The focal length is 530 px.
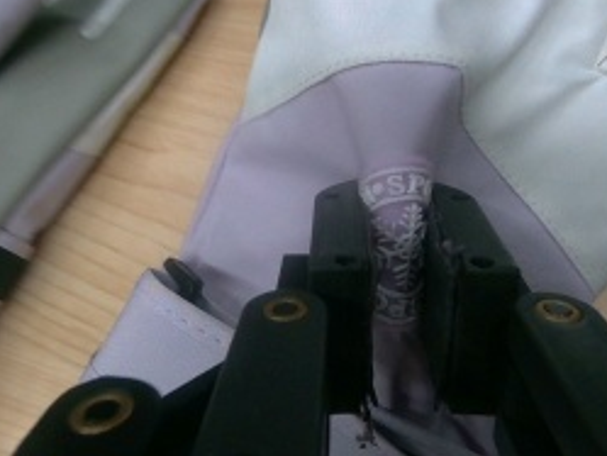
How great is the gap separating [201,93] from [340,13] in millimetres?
141

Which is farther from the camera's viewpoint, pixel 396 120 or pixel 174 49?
pixel 174 49

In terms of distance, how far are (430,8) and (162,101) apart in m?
0.162

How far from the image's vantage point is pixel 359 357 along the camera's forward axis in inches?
2.95

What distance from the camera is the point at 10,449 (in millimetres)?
179

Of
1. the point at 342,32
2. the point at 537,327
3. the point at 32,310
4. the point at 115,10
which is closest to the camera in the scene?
the point at 537,327

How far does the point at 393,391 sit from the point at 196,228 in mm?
107

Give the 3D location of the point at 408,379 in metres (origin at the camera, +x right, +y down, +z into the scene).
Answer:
(0.018, 0.025, 0.089)

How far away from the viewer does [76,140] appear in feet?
0.657

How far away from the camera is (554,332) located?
65 millimetres

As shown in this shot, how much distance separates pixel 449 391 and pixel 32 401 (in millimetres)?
159

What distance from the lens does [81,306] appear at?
0.193m

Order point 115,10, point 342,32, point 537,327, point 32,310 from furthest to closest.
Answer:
point 115,10
point 32,310
point 342,32
point 537,327

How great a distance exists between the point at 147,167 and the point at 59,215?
38 millimetres

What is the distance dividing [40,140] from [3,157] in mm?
13

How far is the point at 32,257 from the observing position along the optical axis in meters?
0.204

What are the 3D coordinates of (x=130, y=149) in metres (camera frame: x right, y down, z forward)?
(-0.069, -0.031, 0.216)

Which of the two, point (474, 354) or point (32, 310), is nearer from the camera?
point (474, 354)

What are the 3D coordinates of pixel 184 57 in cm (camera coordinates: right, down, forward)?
(-5.2, -7.4, 23.1)

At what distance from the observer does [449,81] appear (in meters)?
0.082

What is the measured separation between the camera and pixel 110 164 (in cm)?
21.5

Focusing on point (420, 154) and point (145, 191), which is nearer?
point (420, 154)

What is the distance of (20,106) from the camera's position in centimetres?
20.0
